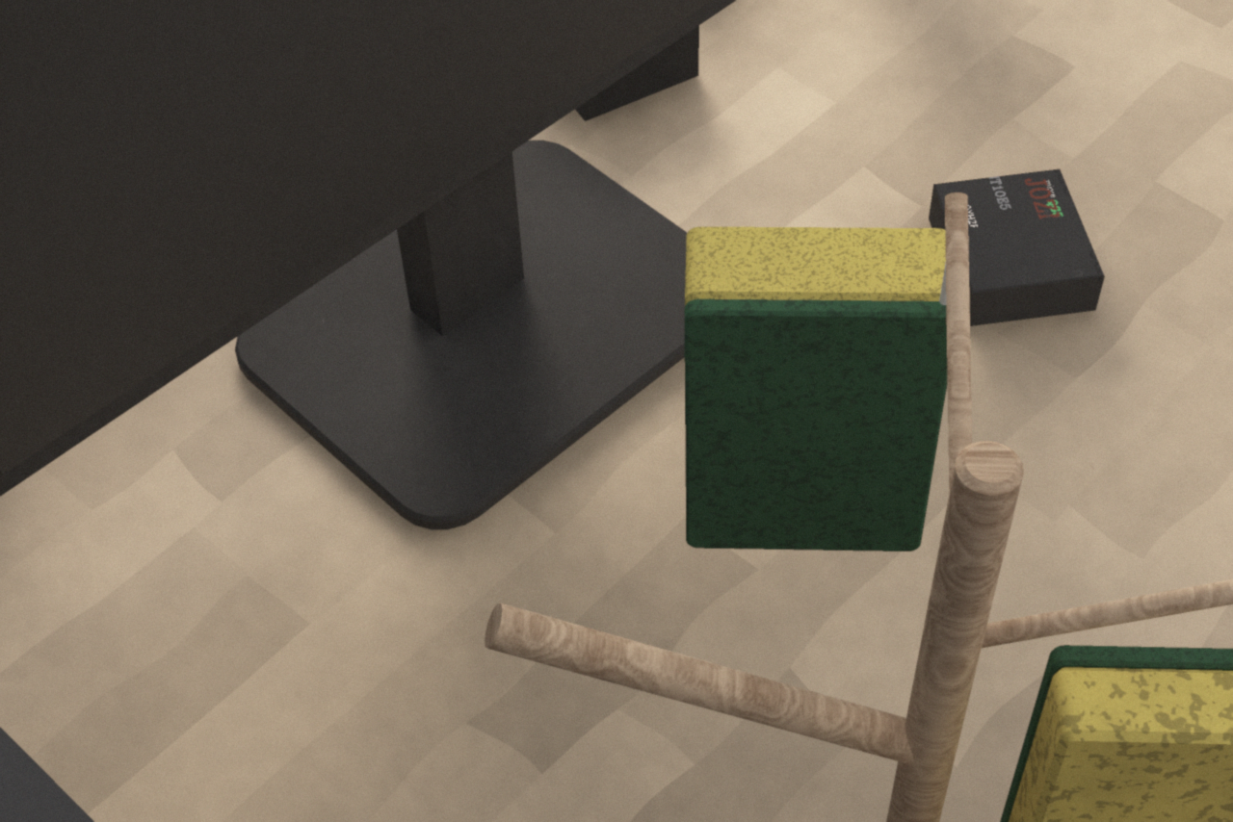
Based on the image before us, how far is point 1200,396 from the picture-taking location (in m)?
0.908

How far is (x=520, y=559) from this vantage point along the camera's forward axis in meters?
0.859

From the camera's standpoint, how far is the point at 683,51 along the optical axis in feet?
3.413

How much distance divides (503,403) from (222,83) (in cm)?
24.7

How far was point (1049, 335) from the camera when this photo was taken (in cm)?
93.5

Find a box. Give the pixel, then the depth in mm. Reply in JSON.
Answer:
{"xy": [1024, 247], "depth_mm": 936}

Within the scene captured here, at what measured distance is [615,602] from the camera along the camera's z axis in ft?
2.766

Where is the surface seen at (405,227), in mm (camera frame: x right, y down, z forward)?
(-100, -87, 889)

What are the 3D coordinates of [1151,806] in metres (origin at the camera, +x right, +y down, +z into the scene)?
(0.139, 0.103, 0.488)

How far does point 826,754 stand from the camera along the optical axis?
0.793 metres

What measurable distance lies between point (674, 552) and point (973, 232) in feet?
0.765

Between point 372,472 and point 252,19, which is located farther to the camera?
point 372,472

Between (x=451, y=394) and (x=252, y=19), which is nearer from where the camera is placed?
(x=252, y=19)

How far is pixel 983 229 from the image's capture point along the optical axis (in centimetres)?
94.4

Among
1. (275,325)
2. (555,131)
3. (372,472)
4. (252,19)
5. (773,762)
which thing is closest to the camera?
(252,19)

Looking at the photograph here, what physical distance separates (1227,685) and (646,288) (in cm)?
51.6

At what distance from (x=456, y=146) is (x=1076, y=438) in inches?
12.78

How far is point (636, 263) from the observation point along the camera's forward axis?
0.959 meters
